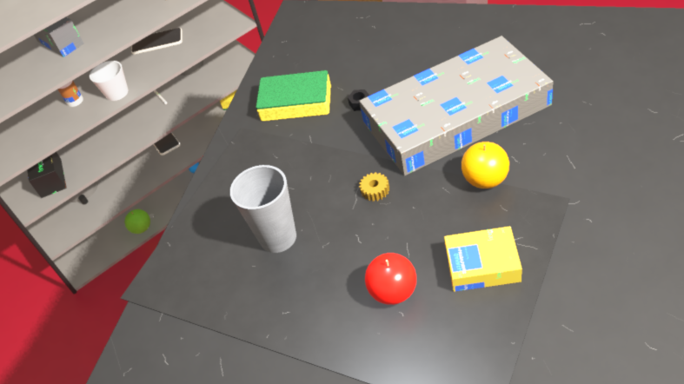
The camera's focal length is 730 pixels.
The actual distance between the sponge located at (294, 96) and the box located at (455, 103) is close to 26.8 cm.
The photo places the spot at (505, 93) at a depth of 108.5 cm.
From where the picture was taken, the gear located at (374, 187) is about 105.4 cm away.
